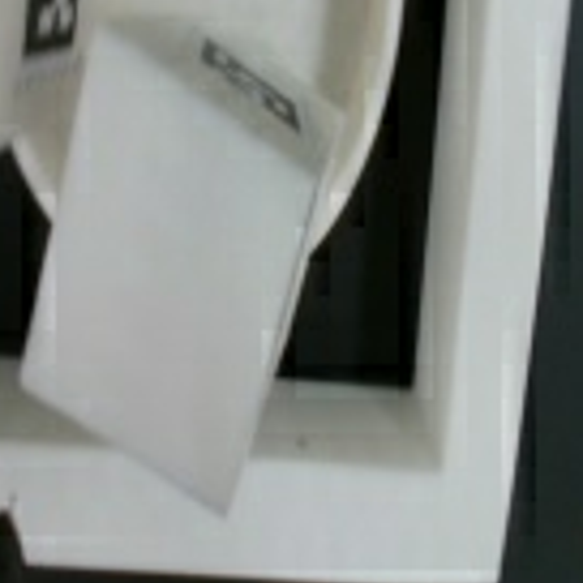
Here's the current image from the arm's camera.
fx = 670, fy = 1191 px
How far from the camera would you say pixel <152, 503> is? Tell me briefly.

Close to 18.0 centimeters.

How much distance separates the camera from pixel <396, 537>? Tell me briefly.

Close to 19.0 centimeters.

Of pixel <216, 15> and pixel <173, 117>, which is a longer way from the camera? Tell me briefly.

Pixel <216, 15>.

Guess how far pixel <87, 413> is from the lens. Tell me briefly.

The depth is 10.4 centimeters.

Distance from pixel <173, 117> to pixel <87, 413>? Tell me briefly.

Roughly 2.9 centimeters.

